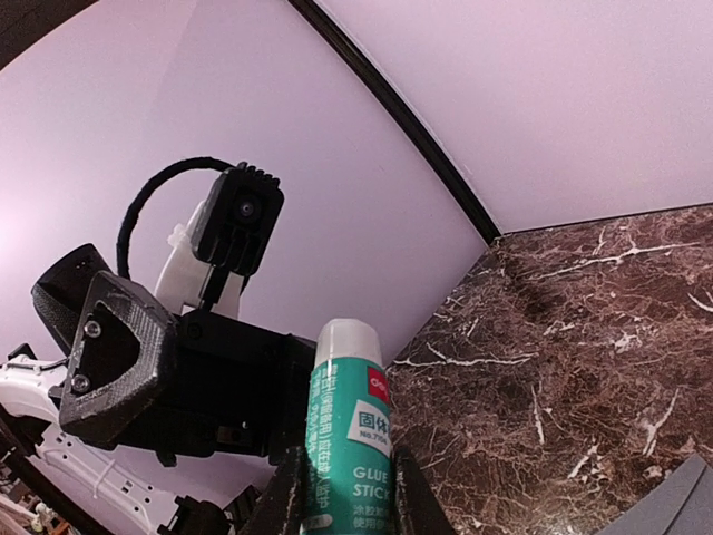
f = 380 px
depth check: the spot at pixel (121,51) beyond the spot at pixel (658,241)? (yes/no)
Answer:
yes
Tell me if the spot at pixel (277,441) is beyond 30cm from the camera. (yes/no)
Answer:
no
Tell which is farther away: the spot at pixel (537,118) or the spot at pixel (635,314).
Answer:
the spot at pixel (537,118)
For this image, determine the depth of the spot at pixel (643,123). Give it in cm.
Answer:
around 38.9cm
the spot at pixel (354,290) further than 100cm from cam
(yes/no)
Answer:
no
how far the spot at pixel (121,51) from the spot at pixel (537,118)
Give it in cm.
Answer:
around 74.8cm
